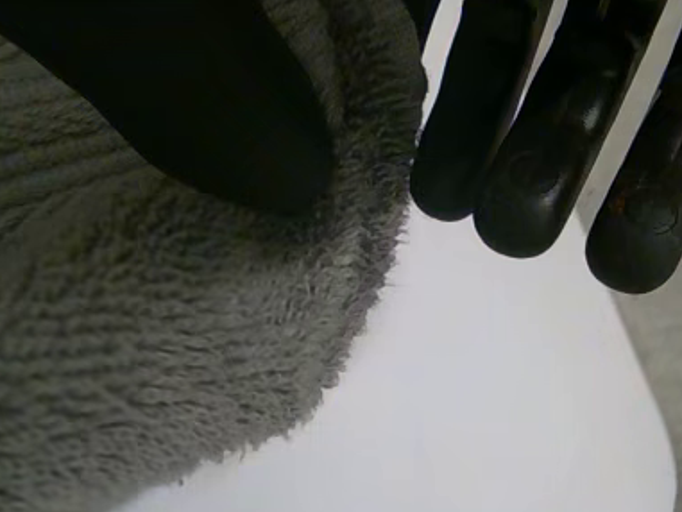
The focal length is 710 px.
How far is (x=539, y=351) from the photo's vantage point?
40.7cm

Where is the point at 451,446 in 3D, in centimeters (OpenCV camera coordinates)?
(4.7, 8.0, 29.2)

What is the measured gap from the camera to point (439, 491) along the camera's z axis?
274 millimetres

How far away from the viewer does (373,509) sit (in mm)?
238

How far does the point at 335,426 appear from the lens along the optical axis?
0.235 metres

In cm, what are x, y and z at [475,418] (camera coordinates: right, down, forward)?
(6.1, 7.4, 31.6)

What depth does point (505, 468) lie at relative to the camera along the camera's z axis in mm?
326

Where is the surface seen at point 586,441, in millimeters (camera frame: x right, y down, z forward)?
(152, 115, 421)

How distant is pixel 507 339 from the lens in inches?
14.67

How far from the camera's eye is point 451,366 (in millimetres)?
313

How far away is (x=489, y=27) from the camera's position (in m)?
0.133

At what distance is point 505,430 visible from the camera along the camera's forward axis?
0.336 metres

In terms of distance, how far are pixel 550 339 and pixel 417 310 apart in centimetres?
16.0
